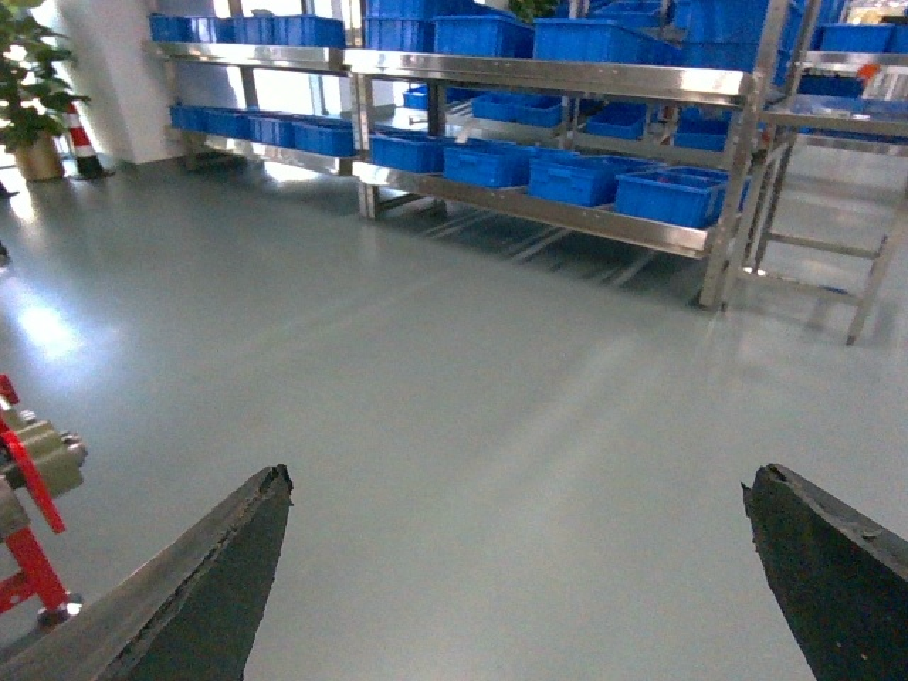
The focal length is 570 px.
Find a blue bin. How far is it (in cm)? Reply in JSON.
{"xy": [683, 199], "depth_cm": 212.7}
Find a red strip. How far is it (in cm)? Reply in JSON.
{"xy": [36, 485], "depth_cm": 46.3}
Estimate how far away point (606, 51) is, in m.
2.109
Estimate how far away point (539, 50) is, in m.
2.256
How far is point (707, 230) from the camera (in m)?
2.136
